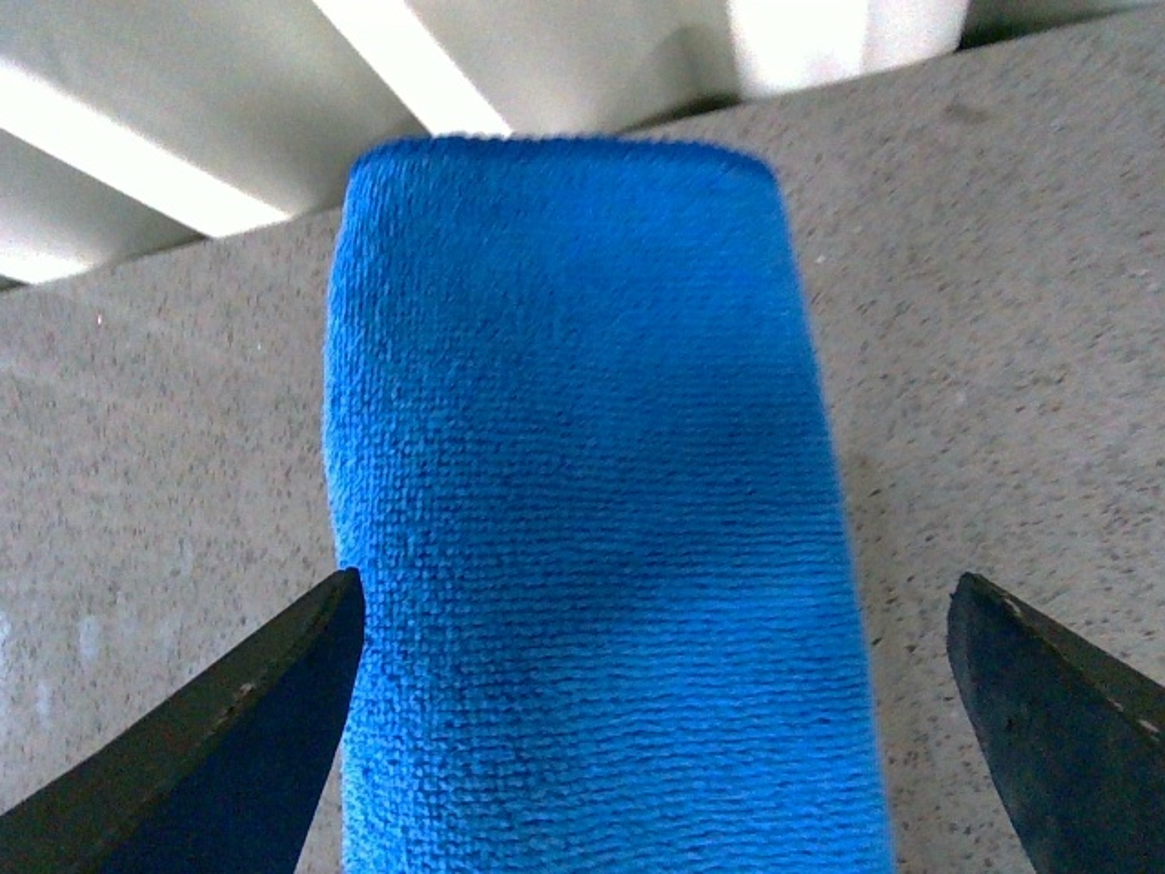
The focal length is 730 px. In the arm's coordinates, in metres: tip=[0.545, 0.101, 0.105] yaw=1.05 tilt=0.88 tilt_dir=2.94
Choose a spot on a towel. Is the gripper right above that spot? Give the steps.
Towel: at (585, 547)
Spot straight below the gripper: (696, 619)
Error right in the picture ≈ -0.019 m
Error up in the picture ≈ 0.012 m
Picture right, in the arm's axes = (cos(yaw), sin(yaw)) = (cos(1.05), sin(1.05)) = (0.498, 0.867)
Picture up, in the arm's axes = (-sin(yaw), cos(yaw)) = (-0.867, 0.498)
Move = error right × picture right + error up × picture up = -0.019 × (0.498, 0.867) + 0.012 × (-0.867, 0.498) = (-0.020, -0.010) m
New position = tip + move = (0.545, 0.101) + (-0.020, -0.010) = (0.525, 0.091) m
Distance to move = √((-0.020)² + (-0.010)²) = 0.022 m
Lined up (within 0.02 m)? 0.022 ≥ 0.02, so no
